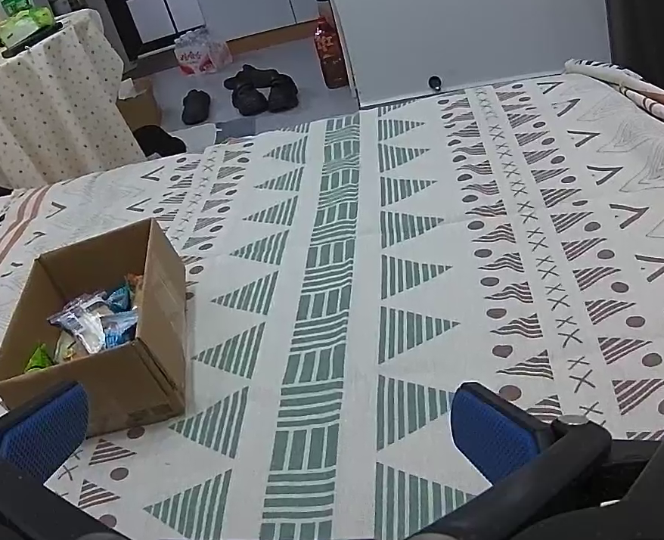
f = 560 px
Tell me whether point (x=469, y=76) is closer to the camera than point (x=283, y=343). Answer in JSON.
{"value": false}

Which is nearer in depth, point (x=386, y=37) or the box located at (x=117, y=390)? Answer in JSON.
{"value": "box located at (x=117, y=390)"}

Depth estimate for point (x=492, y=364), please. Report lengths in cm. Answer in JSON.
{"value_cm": 44.2}

